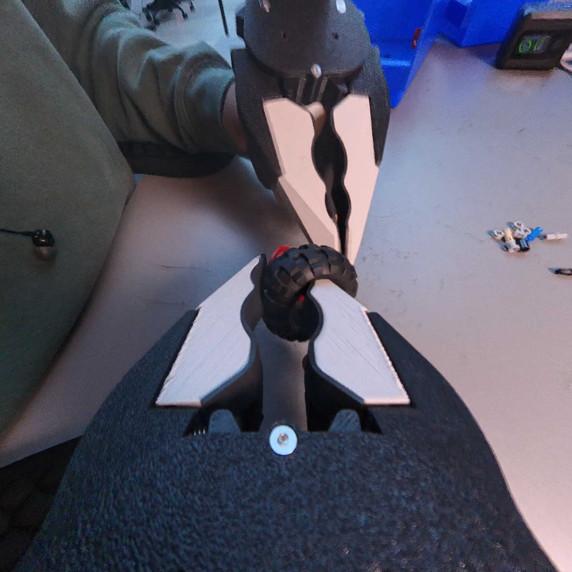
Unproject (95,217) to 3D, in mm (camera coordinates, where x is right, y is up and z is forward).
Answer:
(-175, 63, 221)

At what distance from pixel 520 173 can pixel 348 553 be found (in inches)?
13.82

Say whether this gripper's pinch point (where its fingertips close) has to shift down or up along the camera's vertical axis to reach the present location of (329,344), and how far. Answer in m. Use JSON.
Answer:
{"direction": "down", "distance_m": 0.034}

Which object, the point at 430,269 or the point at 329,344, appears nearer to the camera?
the point at 329,344

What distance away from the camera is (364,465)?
0.048 meters

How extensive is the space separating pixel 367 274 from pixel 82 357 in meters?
0.234

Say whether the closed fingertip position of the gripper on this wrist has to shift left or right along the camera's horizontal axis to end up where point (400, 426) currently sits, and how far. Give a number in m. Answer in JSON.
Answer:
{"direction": "right", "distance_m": 0.028}

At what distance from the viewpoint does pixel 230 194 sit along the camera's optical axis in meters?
0.270

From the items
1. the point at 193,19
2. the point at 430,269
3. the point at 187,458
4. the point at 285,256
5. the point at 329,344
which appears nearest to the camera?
the point at 187,458

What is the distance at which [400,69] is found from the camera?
0.287 meters

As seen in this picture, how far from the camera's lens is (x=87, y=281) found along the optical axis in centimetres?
20.6

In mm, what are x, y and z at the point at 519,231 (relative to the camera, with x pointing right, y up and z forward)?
(198, 46, 203)

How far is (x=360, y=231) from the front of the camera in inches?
5.54

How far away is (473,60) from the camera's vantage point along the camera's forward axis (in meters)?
0.389

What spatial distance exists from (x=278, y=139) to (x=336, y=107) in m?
0.040

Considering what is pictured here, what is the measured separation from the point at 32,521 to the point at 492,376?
0.268 metres

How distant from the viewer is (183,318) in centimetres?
9.1

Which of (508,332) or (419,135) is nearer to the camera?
(508,332)

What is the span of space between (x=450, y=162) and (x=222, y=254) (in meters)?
0.269

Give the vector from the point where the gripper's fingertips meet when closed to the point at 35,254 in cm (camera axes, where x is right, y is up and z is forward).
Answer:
(-18.3, 0.9, 2.3)

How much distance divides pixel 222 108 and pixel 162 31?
436.4 centimetres

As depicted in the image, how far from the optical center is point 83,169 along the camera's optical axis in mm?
214

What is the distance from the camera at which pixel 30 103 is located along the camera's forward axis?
0.177m

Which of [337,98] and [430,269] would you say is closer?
[337,98]

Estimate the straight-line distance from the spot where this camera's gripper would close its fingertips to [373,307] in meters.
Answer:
0.082

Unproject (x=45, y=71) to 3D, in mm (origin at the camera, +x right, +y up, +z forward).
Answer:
(-191, 170, 190)

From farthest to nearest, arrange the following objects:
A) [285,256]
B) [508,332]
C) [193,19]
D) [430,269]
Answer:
[193,19] > [430,269] > [508,332] > [285,256]
